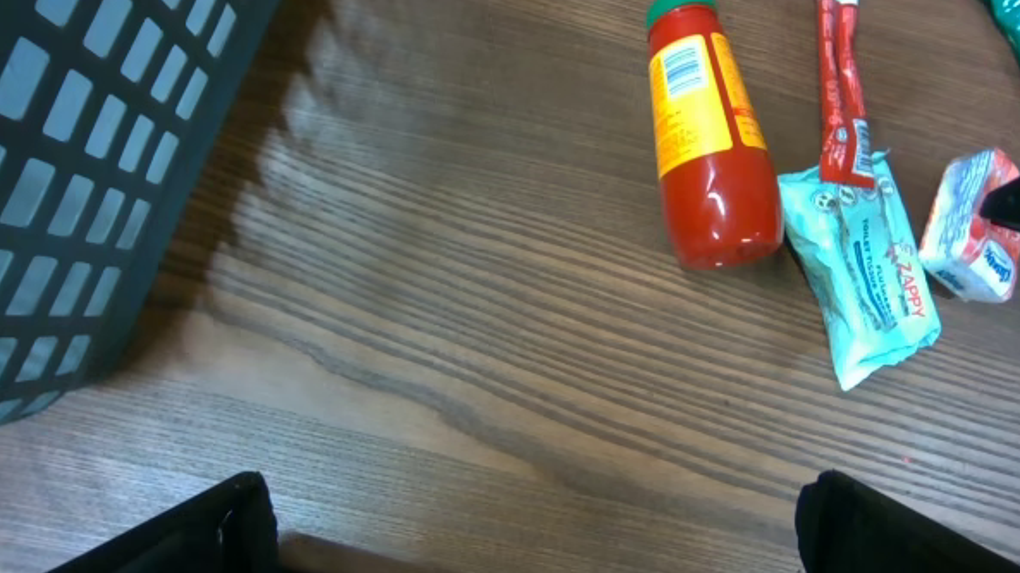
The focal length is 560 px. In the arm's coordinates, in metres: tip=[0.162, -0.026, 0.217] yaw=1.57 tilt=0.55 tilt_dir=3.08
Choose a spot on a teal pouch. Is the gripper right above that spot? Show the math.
Teal pouch: at (847, 224)
Spot straight below the gripper: (527, 400)
Error right in the picture ~ 0.179 m
Error up in the picture ~ 0.100 m
Picture right, in the arm's axes = (cos(yaw), sin(yaw)) = (cos(1.57), sin(1.57)) = (0.001, 1.000)
Picture up, in the arm's axes = (-sin(yaw), cos(yaw)) = (-1.000, 0.001)
Move = error right * picture right + error up * picture up = 0.179 * (0.001, 1.000) + 0.100 * (-1.000, 0.001) = (-0.100, 0.179) m
Goal = tip + move = (0.162, -0.026) + (-0.100, 0.179) = (0.062, 0.153) m
Length of the move = sqrt((-0.100)**2 + 0.179**2) = 0.205 m
Lined up (within 0.02 m)? 0.205 >= 0.02, so no
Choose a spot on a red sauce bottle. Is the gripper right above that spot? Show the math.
Red sauce bottle: at (721, 193)
Spot straight below the gripper: (527, 400)
Error right in the picture ~ 0.098 m
Error up in the picture ~ 0.108 m
Picture right, in the arm's axes = (cos(yaw), sin(yaw)) = (cos(1.57), sin(1.57)) = (0.001, 1.000)
Picture up, in the arm's axes = (-sin(yaw), cos(yaw)) = (-1.000, 0.001)
Move = error right * picture right + error up * picture up = 0.098 * (0.001, 1.000) + 0.108 * (-1.000, 0.001) = (-0.108, 0.098) m
Goal = tip + move = (0.162, -0.026) + (-0.108, 0.098) = (0.054, 0.072) m
Length of the move = sqrt((-0.108)**2 + 0.098**2) = 0.146 m
Lined up (within 0.02 m)? 0.146 >= 0.02, so no
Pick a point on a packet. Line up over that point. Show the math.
Packet: at (969, 253)
Spot straight below the gripper: (527, 400)
Error right in the picture ~ 0.236 m
Error up in the picture ~ 0.081 m
Picture right, in the arm's axes = (cos(yaw), sin(yaw)) = (cos(1.57), sin(1.57)) = (0.001, 1.000)
Picture up, in the arm's axes = (-sin(yaw), cos(yaw)) = (-1.000, 0.001)
Move = error right * picture right + error up * picture up = 0.236 * (0.001, 1.000) + 0.081 * (-1.000, 0.001) = (-0.081, 0.236) m
Goal = tip + move = (0.162, -0.026) + (-0.081, 0.236) = (0.081, 0.210) m
Length of the move = sqrt((-0.081)**2 + 0.236**2) = 0.250 m
Already lined up (within 0.02 m)? 0.250 >= 0.02, so no
